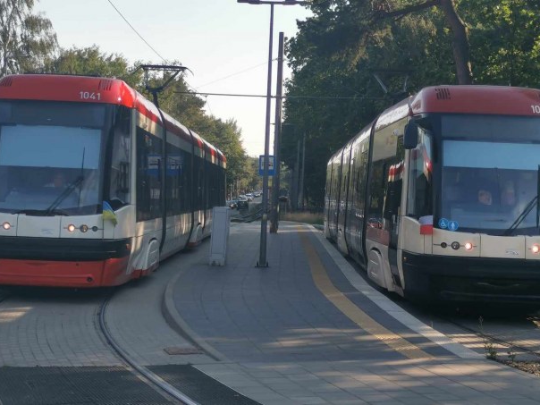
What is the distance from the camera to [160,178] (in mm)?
16475

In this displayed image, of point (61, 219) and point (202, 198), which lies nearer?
point (61, 219)

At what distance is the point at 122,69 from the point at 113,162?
55572mm

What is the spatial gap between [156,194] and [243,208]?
192 feet

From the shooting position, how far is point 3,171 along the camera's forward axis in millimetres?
12871

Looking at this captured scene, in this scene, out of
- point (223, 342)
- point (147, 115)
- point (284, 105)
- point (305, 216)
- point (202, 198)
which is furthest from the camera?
point (305, 216)

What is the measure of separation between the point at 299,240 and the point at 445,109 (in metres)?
19.4

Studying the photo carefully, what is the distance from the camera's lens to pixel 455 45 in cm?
2509

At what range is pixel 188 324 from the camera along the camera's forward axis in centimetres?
1137

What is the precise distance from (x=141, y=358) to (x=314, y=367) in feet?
6.18

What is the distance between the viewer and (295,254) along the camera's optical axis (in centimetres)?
2456

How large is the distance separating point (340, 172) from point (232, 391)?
19.4 meters

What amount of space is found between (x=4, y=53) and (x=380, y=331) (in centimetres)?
4596

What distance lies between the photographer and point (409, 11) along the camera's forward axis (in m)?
24.9

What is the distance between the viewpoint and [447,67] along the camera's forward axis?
31.8 metres

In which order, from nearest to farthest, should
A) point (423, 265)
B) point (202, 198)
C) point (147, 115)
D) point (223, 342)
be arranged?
1. point (223, 342)
2. point (423, 265)
3. point (147, 115)
4. point (202, 198)

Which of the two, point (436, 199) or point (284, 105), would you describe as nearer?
point (436, 199)

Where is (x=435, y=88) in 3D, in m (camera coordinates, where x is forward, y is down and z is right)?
(12.86, -1.67, 2.43)

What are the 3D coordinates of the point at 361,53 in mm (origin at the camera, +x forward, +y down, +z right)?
(25648, -4367, 2681)

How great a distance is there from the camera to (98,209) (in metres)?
12.9

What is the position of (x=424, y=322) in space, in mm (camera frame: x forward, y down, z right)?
(12462, 1703, 2192)

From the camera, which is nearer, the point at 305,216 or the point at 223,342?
the point at 223,342

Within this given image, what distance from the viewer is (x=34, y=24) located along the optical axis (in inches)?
2082
